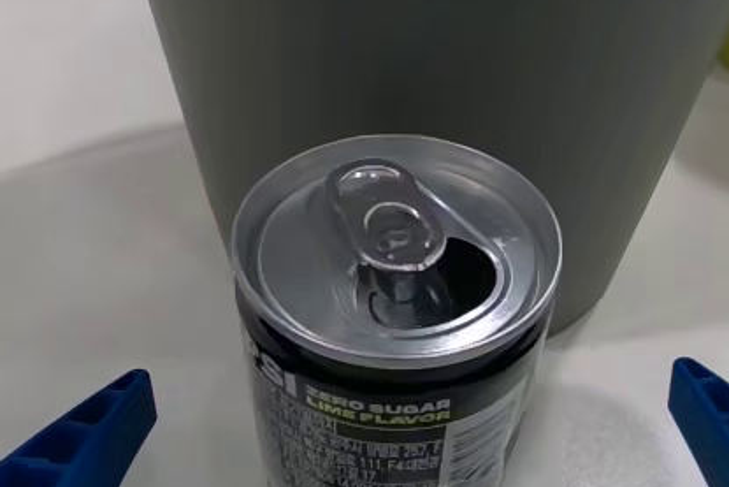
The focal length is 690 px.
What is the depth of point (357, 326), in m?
0.098
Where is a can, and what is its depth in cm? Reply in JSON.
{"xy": [394, 336], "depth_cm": 9.6}
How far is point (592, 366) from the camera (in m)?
0.219
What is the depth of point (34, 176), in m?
0.276
